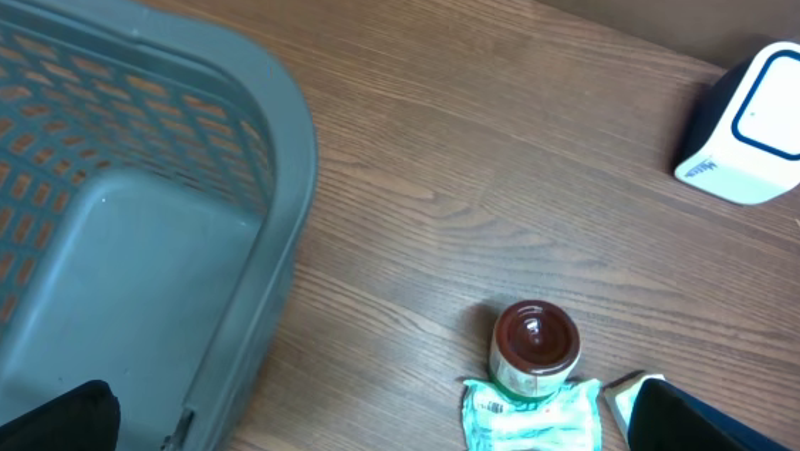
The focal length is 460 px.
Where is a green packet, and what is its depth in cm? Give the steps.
Pixel: (552, 426)
Edge pixels: (463, 424), (600, 424)
Span in pixels = 600 - 463 = 137 px
Real span ≈ 11.9 cm
Depth = focal length · real span / span in pixels = 460 · 11.9 / 137 = 40.0 cm
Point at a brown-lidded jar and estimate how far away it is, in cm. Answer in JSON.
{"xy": [536, 333], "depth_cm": 36.8}
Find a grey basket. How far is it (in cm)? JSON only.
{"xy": [110, 148], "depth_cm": 41.0}
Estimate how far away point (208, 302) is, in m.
0.439
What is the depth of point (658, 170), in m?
0.479
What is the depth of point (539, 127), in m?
0.490
